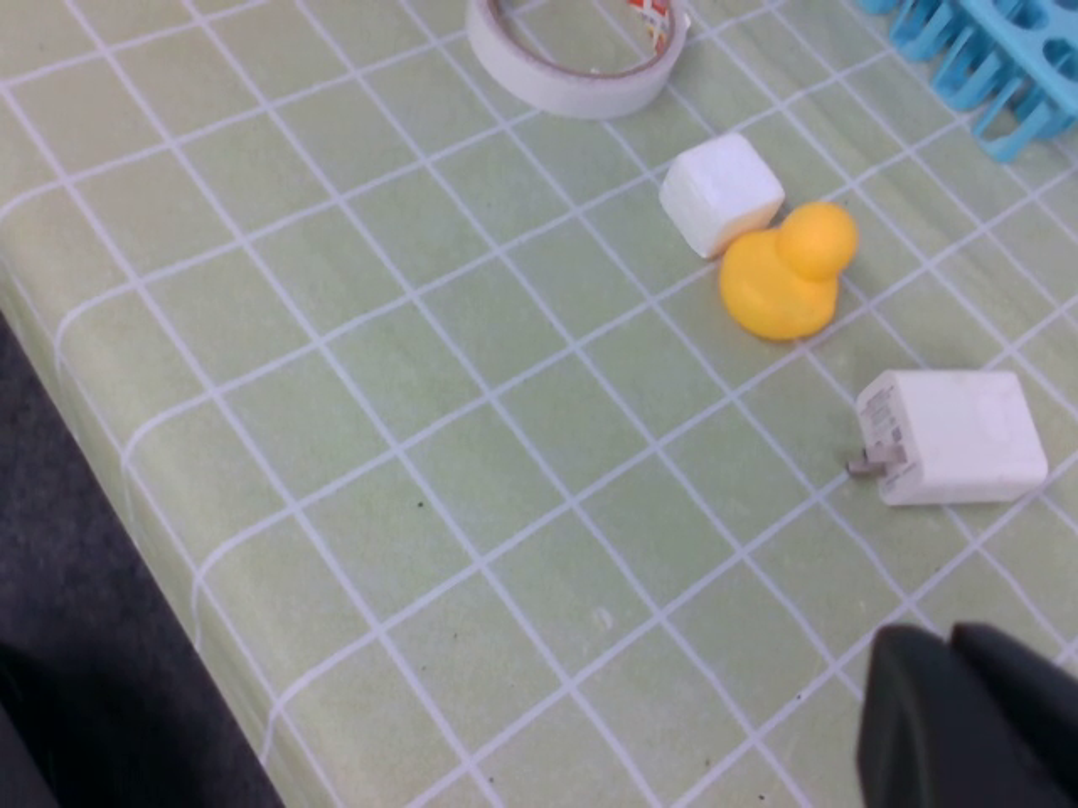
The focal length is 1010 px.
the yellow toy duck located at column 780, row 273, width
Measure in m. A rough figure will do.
0.05m
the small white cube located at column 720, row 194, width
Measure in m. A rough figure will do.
0.04m
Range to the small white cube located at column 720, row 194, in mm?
408mm
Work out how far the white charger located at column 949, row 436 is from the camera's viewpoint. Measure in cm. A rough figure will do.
37cm
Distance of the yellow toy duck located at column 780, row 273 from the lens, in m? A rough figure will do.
0.40m
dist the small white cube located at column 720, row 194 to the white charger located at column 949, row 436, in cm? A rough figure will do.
13cm
